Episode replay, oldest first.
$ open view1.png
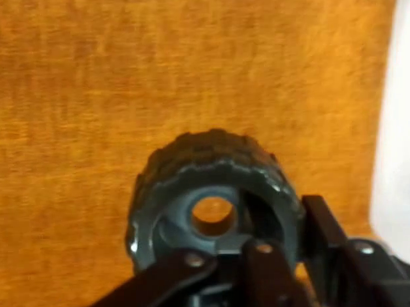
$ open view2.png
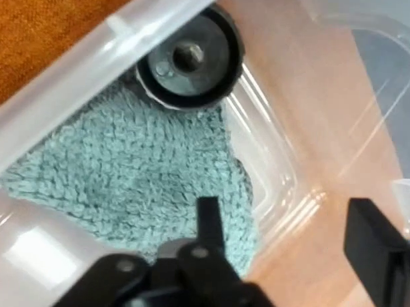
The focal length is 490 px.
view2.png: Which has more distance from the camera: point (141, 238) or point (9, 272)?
point (9, 272)
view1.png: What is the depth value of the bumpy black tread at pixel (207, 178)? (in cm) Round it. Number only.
15
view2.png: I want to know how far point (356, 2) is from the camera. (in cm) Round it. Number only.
22
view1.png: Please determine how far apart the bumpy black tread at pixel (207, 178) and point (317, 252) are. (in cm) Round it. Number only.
4
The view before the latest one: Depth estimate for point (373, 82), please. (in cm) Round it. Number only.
35
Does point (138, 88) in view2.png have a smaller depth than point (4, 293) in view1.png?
Yep.
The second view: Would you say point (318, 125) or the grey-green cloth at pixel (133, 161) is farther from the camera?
point (318, 125)
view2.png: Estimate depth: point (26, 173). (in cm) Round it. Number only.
22
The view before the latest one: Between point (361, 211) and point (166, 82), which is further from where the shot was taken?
point (361, 211)
